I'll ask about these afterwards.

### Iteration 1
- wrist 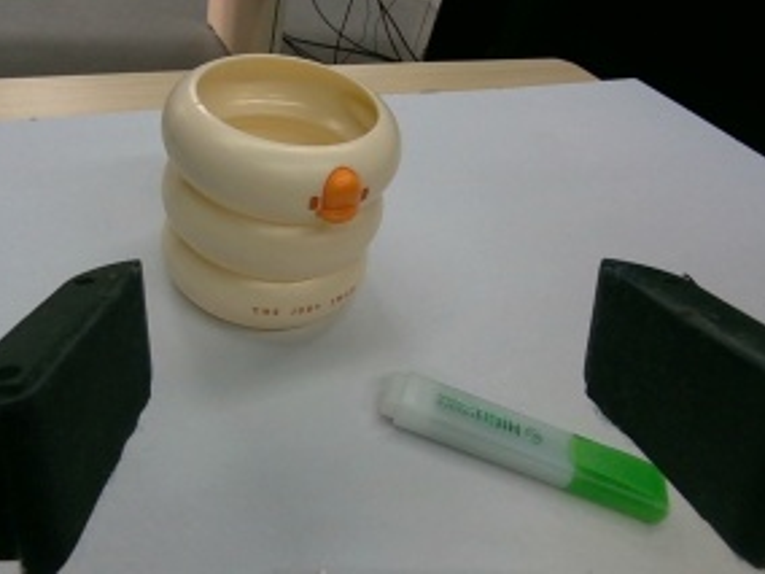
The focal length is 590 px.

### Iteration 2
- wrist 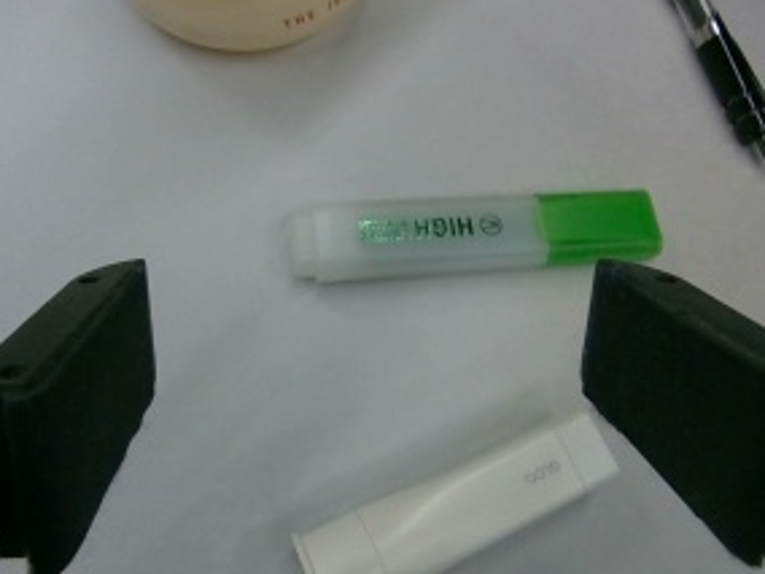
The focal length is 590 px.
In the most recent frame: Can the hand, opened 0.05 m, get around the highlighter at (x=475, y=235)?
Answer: Yes
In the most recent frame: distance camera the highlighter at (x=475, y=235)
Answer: 0.185 m
